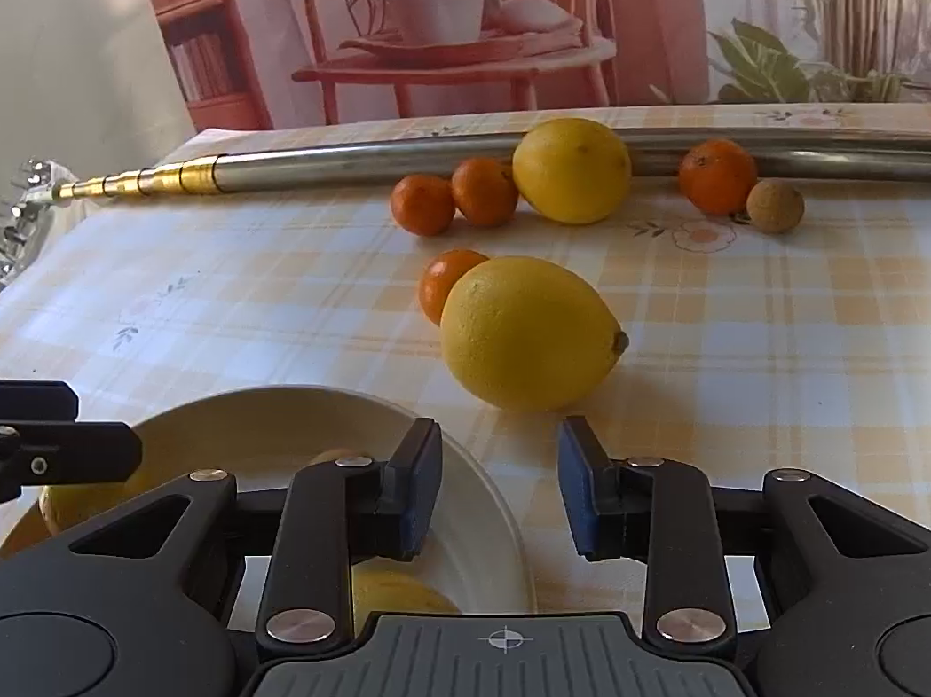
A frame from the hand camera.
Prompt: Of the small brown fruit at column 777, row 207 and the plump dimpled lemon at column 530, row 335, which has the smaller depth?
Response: The plump dimpled lemon.

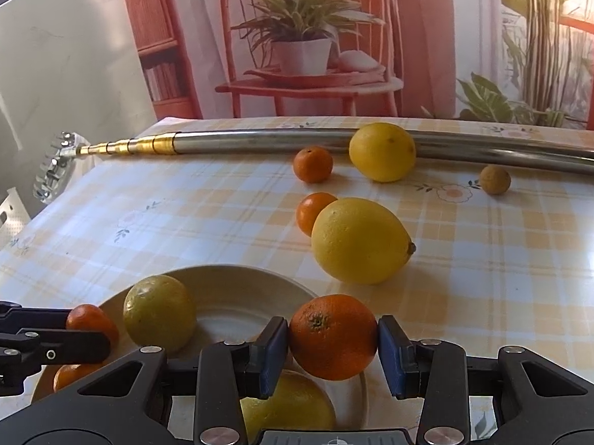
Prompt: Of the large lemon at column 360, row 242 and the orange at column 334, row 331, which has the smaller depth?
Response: The orange.

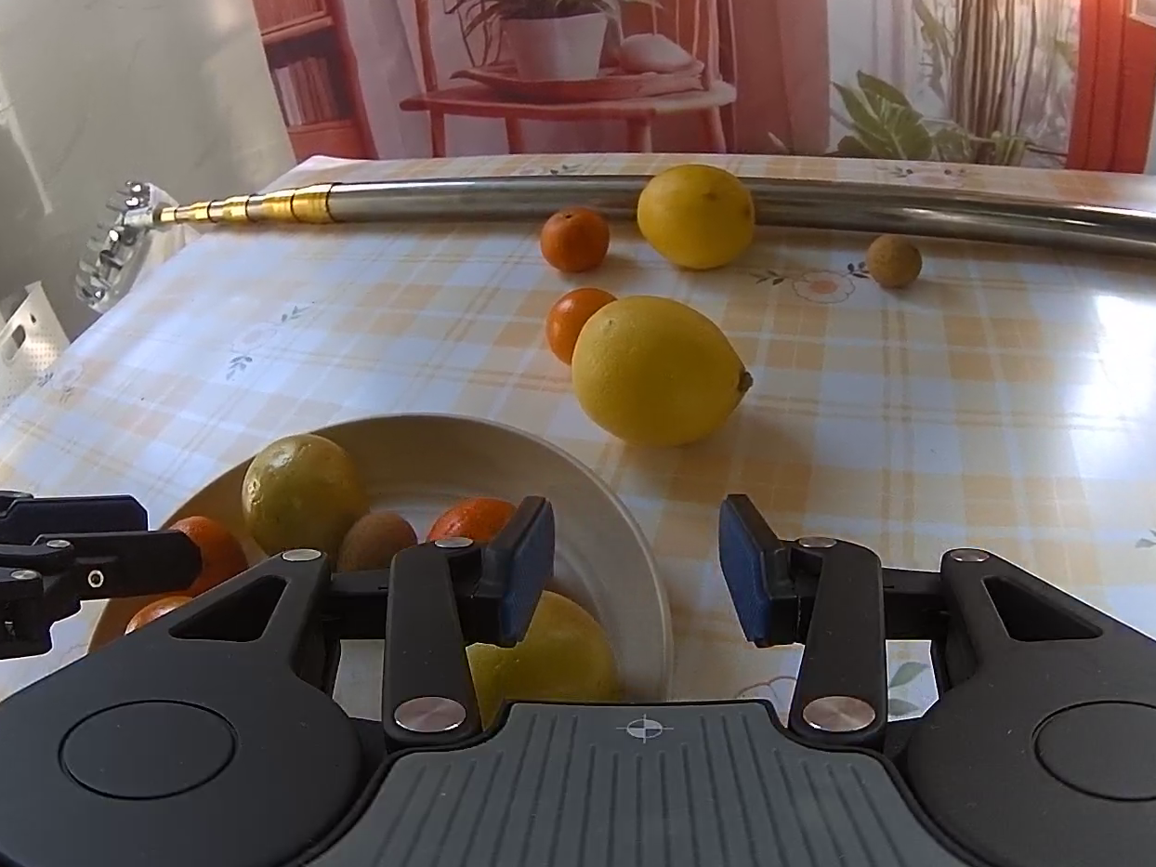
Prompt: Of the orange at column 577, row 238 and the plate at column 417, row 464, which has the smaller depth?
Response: The plate.

